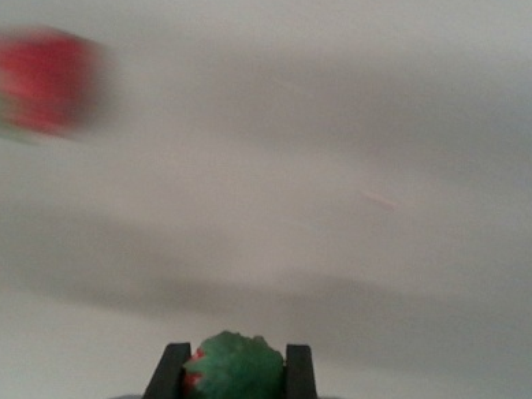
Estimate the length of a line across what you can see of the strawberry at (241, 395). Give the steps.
True span ~ 2.5 cm
Opposite edges: (183, 395), (283, 395)
Apparent span = 283 - 183 = 100 px
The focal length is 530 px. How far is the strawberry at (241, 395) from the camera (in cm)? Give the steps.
Distance from the camera = focal length * true span / apparent span = 530 * 2.5 / 100 = 13.2 cm
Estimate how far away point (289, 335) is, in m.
0.21
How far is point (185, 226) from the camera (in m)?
0.20
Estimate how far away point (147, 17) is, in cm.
16.9
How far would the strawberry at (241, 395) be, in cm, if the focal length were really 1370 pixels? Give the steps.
Distance from the camera = focal length * true span / apparent span = 1370 * 2.5 / 100 = 34.2 cm
